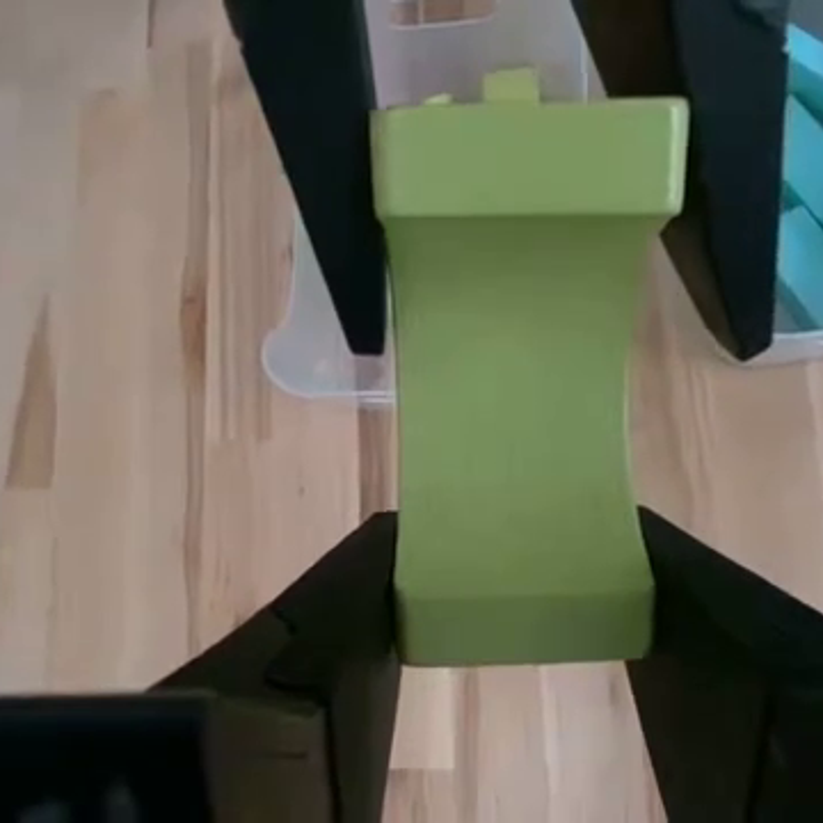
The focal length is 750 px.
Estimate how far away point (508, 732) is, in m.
0.353
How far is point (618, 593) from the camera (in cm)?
8.3
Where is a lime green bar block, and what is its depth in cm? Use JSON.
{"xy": [526, 190], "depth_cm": 7.0}
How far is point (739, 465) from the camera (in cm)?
35.3
